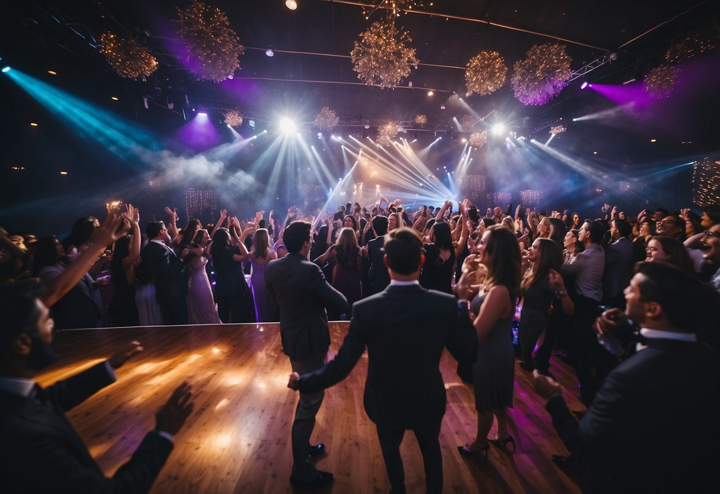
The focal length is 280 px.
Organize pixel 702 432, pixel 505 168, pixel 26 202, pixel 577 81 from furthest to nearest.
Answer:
pixel 505 168, pixel 577 81, pixel 26 202, pixel 702 432

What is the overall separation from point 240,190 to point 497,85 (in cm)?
1111

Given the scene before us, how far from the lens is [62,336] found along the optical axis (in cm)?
435

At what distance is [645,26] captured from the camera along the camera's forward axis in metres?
5.19

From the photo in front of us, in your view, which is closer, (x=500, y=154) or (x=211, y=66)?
(x=211, y=66)

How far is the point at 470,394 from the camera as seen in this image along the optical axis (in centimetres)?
297

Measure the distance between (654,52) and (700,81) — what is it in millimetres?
1823

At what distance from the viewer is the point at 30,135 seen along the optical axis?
19.8ft

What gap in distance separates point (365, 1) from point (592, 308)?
5.31 meters

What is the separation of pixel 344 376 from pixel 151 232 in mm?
3446

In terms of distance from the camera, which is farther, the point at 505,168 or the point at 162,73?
the point at 505,168

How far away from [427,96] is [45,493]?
10033 millimetres

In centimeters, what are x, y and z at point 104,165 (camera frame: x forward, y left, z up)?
(742, 670, 214)

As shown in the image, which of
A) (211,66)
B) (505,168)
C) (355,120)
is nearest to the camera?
(211,66)

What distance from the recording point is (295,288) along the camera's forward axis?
1.88m

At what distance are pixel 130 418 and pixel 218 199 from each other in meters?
10.2

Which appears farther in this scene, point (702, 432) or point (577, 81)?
point (577, 81)

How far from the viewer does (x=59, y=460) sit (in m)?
0.76

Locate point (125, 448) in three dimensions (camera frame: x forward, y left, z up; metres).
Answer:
(2.27, 1.88, -1.62)

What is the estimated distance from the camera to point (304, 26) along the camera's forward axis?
16.7 ft

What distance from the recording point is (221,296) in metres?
4.48

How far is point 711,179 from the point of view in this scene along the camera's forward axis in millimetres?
7285

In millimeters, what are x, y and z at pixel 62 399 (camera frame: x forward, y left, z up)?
(1128, 1187, -608)
